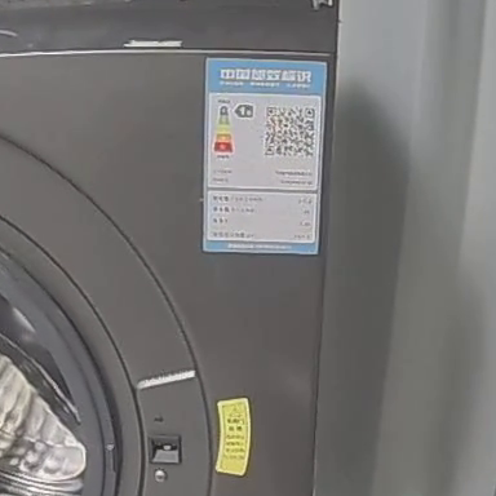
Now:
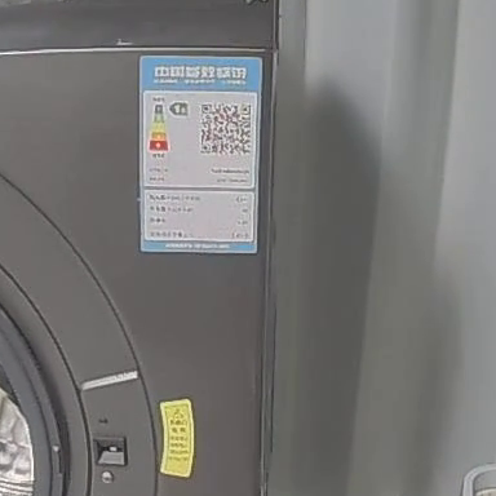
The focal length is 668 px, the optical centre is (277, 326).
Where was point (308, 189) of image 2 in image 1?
[335, 191]
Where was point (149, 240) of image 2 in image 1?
[211, 241]
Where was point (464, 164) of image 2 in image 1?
[489, 167]
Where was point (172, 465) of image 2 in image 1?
[227, 463]
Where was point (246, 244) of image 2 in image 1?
[307, 245]
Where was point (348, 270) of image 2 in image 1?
[375, 272]
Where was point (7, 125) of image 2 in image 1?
[69, 125]
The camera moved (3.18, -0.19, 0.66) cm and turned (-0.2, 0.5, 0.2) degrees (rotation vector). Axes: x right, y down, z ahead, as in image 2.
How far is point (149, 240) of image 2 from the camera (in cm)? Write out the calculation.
Same point in image 1: (211, 241)
Lens distortion: small
Without the rotation = (211, 241) rotated by (0.2, -0.5, -0.2) degrees = (205, 239)
Parallax in x = 205 - 149 = 56 px
Pixels from centre = 205 - 277 = -72 px
Depth = (focal length * move right - pixels from centre * move ahead) / parallax = (668 * 3.18 - (-72) * 0.66) / 56 = (2124.24 - (-47.52)) / 56 = 2171.76 / 56 = 38.8 cm
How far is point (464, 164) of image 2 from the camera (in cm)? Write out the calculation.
Same point in image 1: (489, 167)
Lens distortion: too large to triangulate
Estimated depth ~ 96.3 cm
